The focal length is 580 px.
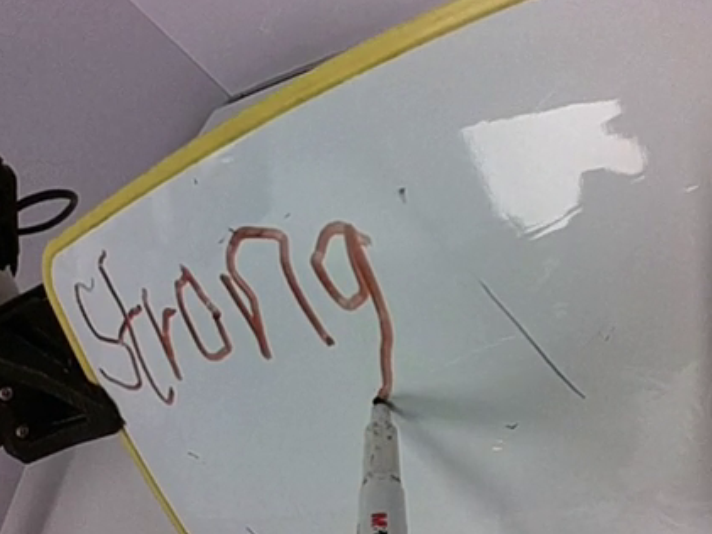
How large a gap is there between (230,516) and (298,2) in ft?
2.008

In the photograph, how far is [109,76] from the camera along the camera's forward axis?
28.21 inches

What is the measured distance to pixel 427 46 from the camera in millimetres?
107

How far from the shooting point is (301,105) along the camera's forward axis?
125 millimetres

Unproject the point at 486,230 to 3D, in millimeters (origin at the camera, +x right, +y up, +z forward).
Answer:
(26, 8, 116)

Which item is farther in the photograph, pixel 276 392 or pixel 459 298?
pixel 276 392

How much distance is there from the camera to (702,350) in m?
0.102

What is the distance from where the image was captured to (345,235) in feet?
0.437

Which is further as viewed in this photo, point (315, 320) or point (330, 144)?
point (315, 320)

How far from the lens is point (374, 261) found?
5.18 inches

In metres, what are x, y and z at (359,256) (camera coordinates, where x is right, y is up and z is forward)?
(0.001, 0.003, 0.133)

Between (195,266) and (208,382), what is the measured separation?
40mm

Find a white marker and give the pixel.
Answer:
(381, 526)

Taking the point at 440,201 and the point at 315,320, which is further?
the point at 315,320

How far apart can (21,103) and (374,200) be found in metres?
0.680

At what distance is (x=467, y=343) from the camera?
0.128m

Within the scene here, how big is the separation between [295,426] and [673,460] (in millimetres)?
105

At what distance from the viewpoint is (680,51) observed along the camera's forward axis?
0.279 ft
